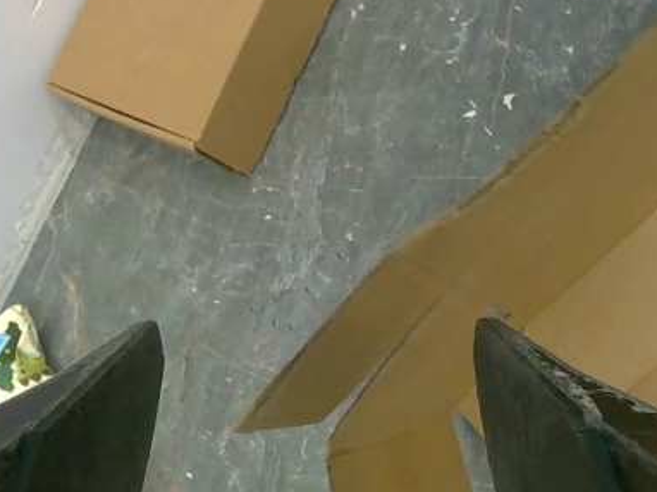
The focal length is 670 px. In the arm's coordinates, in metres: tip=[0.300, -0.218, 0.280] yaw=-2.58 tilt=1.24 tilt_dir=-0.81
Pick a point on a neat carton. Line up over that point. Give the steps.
Neat carton: pixel (195, 33)
Spot straight below the gripper: (555, 406)
Gap right in the image: about -0.203 m
Gap up in the image: about 0.263 m
Image right, in the arm's axes = (cos(yaw), sin(yaw)) = (cos(-2.58), sin(-2.58)) = (-0.846, -0.533)
Image up, in the arm's axes = (-sin(yaw), cos(yaw)) = (0.533, -0.846)
Move = gap right * image right + gap up * image up = -0.203 * (-0.846, -0.533) + 0.263 * (0.533, -0.846) = (0.312, -0.114) m
Target = tip + move = (0.300, -0.218) + (0.312, -0.114) = (0.612, -0.332) m
Length of the move = sqrt(0.312^2 + (-0.114)^2) = 0.332 m
Lined up before moving (within 0.02 m)? 0.332 >= 0.02, so no
